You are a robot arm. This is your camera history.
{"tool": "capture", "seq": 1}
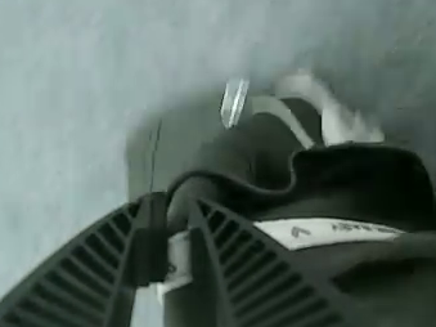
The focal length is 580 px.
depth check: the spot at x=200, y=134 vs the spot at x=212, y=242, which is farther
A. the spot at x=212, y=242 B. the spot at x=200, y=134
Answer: B
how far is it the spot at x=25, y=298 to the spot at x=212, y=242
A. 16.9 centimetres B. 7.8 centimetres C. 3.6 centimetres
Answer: C
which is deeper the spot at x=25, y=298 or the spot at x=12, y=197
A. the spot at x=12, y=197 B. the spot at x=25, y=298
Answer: A
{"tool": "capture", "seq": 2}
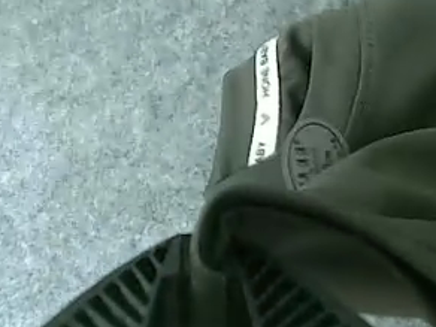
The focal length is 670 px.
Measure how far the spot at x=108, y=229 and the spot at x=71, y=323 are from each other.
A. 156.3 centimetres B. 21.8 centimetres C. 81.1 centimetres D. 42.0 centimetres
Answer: B
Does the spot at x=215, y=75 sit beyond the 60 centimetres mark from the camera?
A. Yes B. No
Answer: B
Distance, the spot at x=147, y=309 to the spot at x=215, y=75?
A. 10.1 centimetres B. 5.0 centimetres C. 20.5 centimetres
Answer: C
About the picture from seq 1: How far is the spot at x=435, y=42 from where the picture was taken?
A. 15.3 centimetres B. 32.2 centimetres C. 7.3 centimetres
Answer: B
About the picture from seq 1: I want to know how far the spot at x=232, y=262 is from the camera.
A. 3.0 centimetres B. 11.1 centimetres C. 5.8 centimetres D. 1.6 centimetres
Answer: B
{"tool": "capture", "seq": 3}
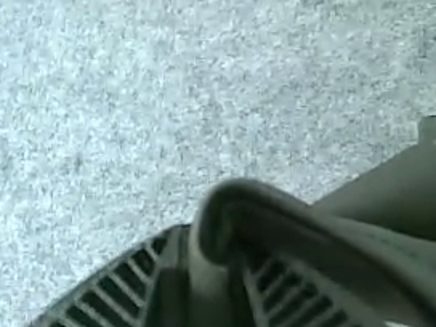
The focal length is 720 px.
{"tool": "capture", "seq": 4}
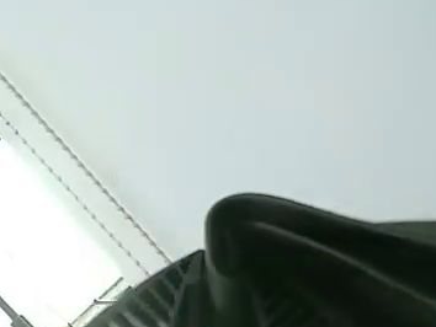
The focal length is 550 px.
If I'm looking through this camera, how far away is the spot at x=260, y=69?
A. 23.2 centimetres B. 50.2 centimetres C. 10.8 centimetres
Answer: B
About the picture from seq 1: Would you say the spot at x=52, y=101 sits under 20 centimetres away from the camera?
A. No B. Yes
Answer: A
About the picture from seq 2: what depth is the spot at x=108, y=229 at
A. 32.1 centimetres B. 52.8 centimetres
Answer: A
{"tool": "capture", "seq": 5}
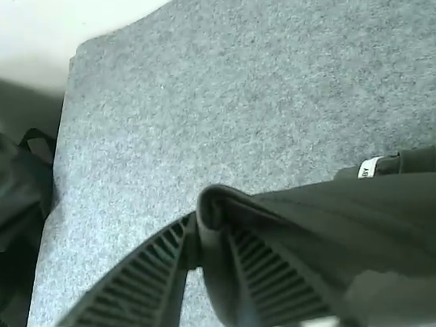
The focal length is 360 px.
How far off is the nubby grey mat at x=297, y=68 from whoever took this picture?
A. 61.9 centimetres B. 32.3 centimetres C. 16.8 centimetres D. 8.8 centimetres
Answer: B
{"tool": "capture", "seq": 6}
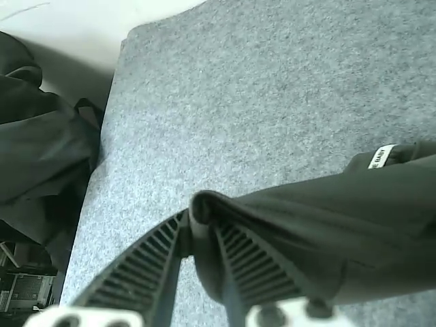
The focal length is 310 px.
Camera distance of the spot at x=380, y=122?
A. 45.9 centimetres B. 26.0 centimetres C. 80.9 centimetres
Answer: B
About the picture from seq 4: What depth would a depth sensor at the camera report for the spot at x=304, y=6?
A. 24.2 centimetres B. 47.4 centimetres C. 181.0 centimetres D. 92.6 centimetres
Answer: B
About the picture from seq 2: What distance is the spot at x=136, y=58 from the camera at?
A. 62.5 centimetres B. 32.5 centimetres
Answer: B
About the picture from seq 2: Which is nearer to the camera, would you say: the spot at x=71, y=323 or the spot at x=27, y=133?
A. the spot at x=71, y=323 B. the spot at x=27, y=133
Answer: A
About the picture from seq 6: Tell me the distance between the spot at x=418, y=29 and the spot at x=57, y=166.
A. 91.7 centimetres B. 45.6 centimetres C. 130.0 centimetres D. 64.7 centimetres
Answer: B
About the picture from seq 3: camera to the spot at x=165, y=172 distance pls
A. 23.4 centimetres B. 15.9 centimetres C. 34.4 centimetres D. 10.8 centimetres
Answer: C
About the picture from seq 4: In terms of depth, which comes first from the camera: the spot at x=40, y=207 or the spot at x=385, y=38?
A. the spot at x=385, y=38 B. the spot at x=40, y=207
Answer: A
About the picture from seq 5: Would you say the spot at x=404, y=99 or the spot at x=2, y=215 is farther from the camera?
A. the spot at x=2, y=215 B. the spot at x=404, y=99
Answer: A
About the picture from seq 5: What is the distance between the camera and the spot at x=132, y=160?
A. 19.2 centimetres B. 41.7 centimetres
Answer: B
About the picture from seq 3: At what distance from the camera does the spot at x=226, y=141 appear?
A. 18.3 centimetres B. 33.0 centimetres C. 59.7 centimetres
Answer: B
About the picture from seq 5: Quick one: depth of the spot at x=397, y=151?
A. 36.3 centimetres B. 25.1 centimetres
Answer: B
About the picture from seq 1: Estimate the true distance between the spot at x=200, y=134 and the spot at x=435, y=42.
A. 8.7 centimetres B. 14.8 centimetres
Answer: B
